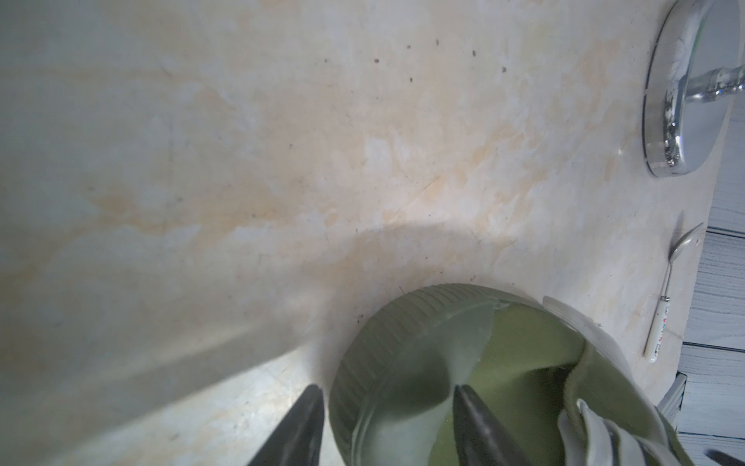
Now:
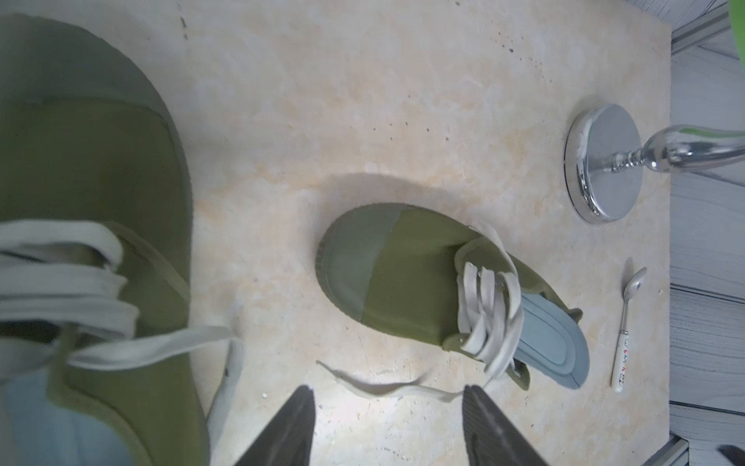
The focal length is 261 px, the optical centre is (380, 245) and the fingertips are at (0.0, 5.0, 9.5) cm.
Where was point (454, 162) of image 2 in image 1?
[513, 114]
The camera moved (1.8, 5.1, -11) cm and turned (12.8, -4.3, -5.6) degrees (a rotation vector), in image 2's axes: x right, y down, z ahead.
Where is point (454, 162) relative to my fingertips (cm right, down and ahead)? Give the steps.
In image 1: (513, 114)
Lens distortion: small
Corrected for the turn = (513, 114) rotated by (-12.8, 4.3, 5.6) degrees = (536, 190)
Disparity in x = 536 - 454 = 82 px
Pixels from centre = 536 - 380 = 156 px
Depth = (focal length · move right - pixels from centre · move ahead) / disparity = (261 · 1.8 - 156 · (-11)) / 82 = (469.8 - (-1716)) / 82 = 2185.8 / 82 = 26.7 cm
Right of the camera ≈ 7.6 cm
Down from the camera ≈ -8.0 cm
Offset = (right, down, depth) - fingertips = (7.6, -8.0, 26.7) - (0.0, 5.0, 9.5) = (7.6, -13.0, 17.2) cm
Between the fingers? no
